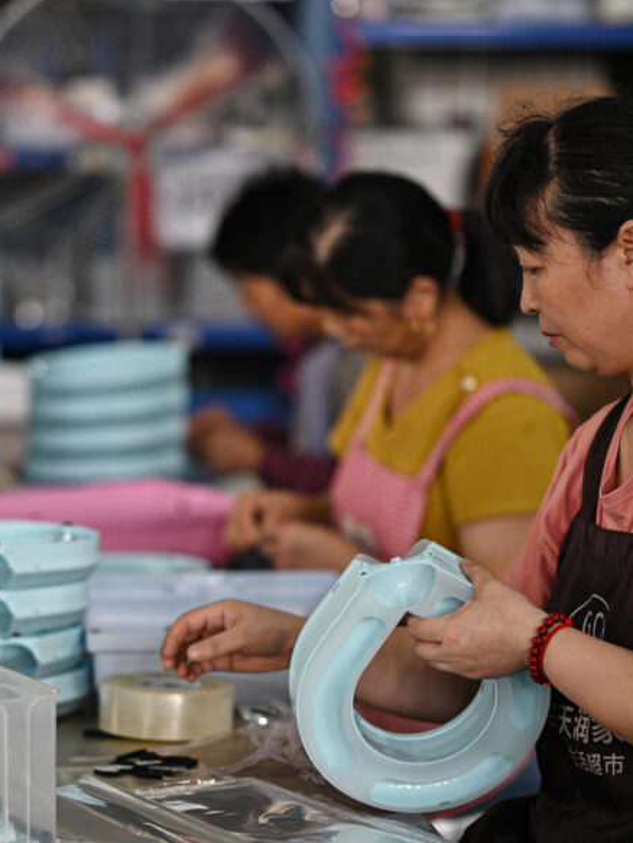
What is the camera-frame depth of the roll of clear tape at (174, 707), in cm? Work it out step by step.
Edge pixels: (97, 707), (234, 707)
Real size across the line of sight ≈ 15.2 cm
Apparent size = 234 − 97 = 137 px
Focal length ≈ 3220 px
Distance from the camera = focal length × real size / apparent size = 3220 × 15.2 / 137 = 357.3 cm
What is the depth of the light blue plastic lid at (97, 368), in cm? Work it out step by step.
Edge pixels: (28, 373), (186, 359)
Real size across the line of sight ≈ 25.0 cm
Apparent size = √((186 − 28)² + (373 − 359)²) = 159 px
Distance from the camera = focal length × real size / apparent size = 3220 × 25.0 / 159 = 506.3 cm
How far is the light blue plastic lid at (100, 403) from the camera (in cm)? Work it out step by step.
Edge pixels: (29, 414), (189, 398)
Real size across the line of sight ≈ 25.4 cm
Apparent size = √((189 − 29)² + (414 − 398)²) = 161 px
Distance from the camera = focal length × real size / apparent size = 3220 × 25.4 / 161 = 508.0 cm
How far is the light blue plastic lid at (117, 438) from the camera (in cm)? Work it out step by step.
Edge pixels: (27, 441), (186, 429)
Real size across the line of sight ≈ 25.1 cm
Apparent size = √((186 − 27)² + (441 − 429)²) = 159 px
Distance from the camera = focal length × real size / apparent size = 3220 × 25.1 / 159 = 508.3 cm
